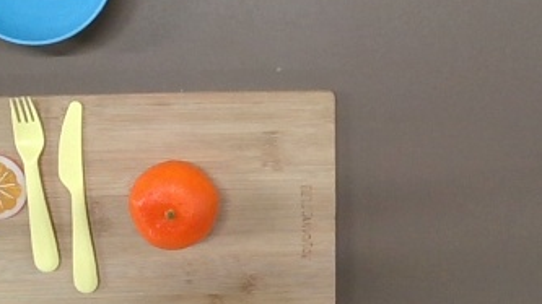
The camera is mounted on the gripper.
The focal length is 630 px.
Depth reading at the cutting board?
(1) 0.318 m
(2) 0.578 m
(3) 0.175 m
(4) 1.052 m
(2)
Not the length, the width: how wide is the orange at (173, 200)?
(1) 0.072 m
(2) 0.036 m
(1)
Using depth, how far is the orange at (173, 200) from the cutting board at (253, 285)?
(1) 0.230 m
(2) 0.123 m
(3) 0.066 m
(2)
